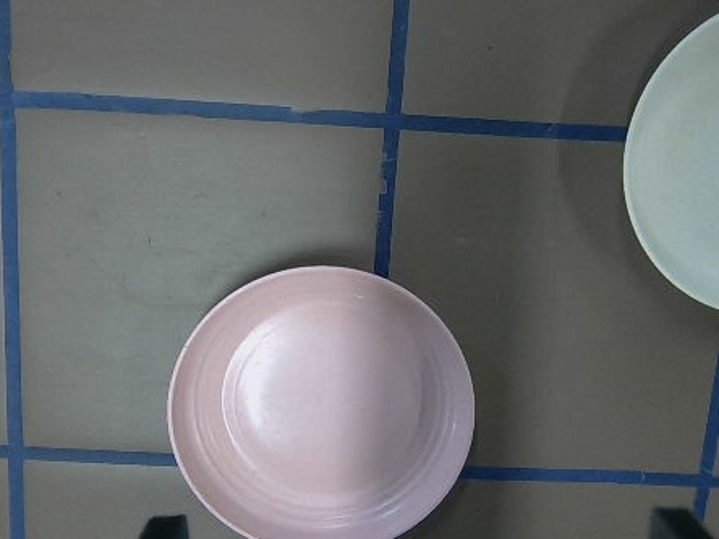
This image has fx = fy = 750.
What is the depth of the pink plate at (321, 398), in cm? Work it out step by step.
Actual size ≈ 20.3 cm
Edges: (169, 411), (472, 411)
Size in pixels = 472 - 169 = 303 px
Depth = focal length * actual size / size in pixels = 750 * 20.3 / 303 = 50.2 cm
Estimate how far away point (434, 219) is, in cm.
49.5
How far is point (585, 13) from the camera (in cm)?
47.0
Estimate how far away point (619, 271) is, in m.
0.505
